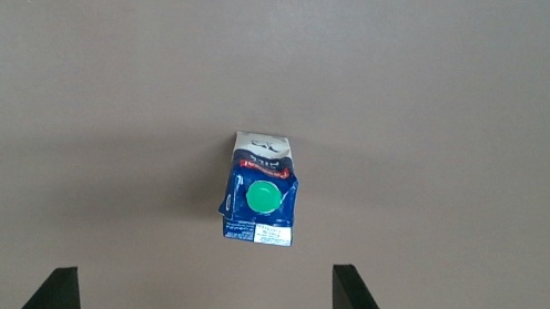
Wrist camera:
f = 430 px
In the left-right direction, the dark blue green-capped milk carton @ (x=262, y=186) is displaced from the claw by 0.041 m right.
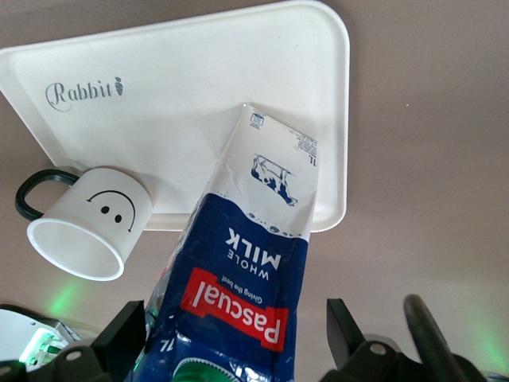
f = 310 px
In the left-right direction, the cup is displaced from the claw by 0.143 m left.
